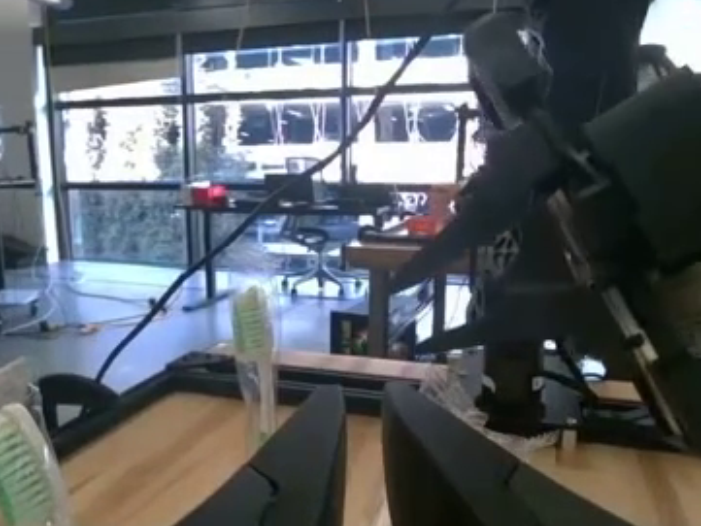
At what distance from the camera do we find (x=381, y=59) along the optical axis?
4539 millimetres

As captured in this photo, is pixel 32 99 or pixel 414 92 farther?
pixel 32 99

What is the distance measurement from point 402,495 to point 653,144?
151 mm

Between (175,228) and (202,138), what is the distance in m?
0.755

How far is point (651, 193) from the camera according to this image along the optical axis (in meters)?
0.196

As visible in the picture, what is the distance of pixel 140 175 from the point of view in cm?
509.5

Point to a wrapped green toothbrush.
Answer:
(251,356)

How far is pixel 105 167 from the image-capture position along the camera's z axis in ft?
16.910

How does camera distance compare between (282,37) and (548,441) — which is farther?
(282,37)

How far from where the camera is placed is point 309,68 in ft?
15.378

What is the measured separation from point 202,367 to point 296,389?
128 mm

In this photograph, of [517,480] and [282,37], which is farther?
[282,37]

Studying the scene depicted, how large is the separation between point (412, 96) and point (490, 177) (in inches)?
172.16

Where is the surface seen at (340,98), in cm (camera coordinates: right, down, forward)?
(-8.0, -119.9, 464.4)

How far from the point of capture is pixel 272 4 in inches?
184.55

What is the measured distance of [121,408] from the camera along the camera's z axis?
0.599m

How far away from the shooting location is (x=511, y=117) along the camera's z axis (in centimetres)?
26.1

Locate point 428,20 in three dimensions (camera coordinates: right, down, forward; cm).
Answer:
(52.4, -166.6, 443.3)
